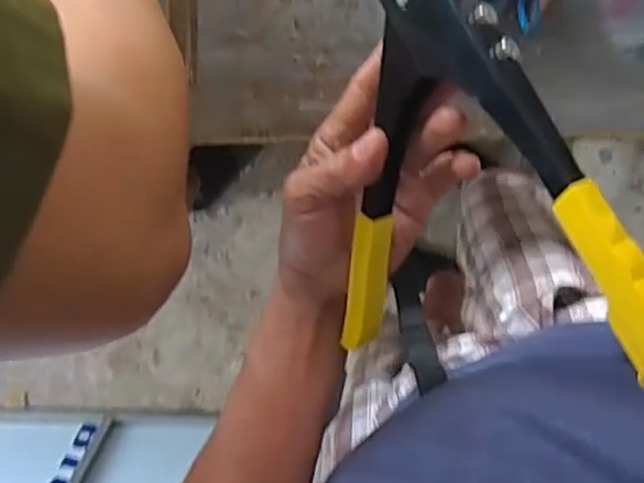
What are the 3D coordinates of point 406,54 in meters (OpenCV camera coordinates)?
(0.043, -0.095, 0.329)

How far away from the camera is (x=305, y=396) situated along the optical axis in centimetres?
41.0

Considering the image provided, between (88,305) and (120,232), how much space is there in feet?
0.090

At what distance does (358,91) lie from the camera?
1.230 feet

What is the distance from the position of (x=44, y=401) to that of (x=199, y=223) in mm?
540

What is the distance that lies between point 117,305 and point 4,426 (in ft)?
4.469

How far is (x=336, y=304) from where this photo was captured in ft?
1.347

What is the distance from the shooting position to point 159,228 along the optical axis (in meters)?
0.273

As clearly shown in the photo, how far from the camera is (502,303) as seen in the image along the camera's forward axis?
0.586 m

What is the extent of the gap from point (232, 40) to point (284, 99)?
6.5 cm

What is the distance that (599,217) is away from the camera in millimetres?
275

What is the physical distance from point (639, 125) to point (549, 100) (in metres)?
0.075

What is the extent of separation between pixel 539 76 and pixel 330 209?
0.868ft

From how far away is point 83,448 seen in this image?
142.7 centimetres

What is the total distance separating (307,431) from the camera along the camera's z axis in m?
0.410

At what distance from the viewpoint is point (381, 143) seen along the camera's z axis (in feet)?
1.134

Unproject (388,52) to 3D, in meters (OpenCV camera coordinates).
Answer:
(0.035, -0.098, 0.338)

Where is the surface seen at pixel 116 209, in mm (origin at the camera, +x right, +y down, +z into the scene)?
(-72, -13, 246)
